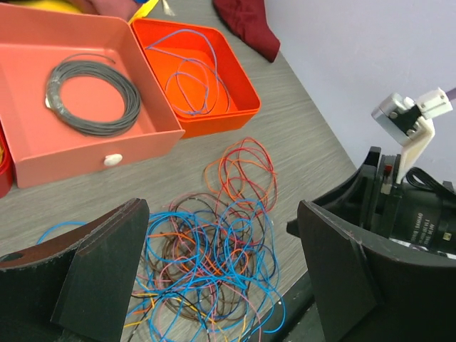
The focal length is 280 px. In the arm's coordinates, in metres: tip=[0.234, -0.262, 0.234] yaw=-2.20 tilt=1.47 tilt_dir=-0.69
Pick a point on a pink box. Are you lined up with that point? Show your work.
Pink box: at (27, 120)
Spot straight below the gripper: (120, 282)
Offset right in the image ~ -0.141 m
Offset up in the image ~ 0.162 m
Image right, in the arm's axes = (cos(yaw), sin(yaw)) = (cos(-2.20), sin(-2.20)) = (-0.589, -0.808)
Image up, in the arm's axes = (-sin(yaw), cos(yaw)) = (0.808, -0.589)
Move = offset right * image right + offset up * image up = -0.141 * (-0.589, -0.808) + 0.162 * (0.808, -0.589) = (0.214, 0.019) m
Goal = tip + move = (0.234, -0.262) + (0.214, 0.019) = (0.448, -0.243) m
Length of the move = sqrt(0.214**2 + 0.019**2) = 0.215 m
Lined up (within 0.02 m)? 0.215 >= 0.02, so no
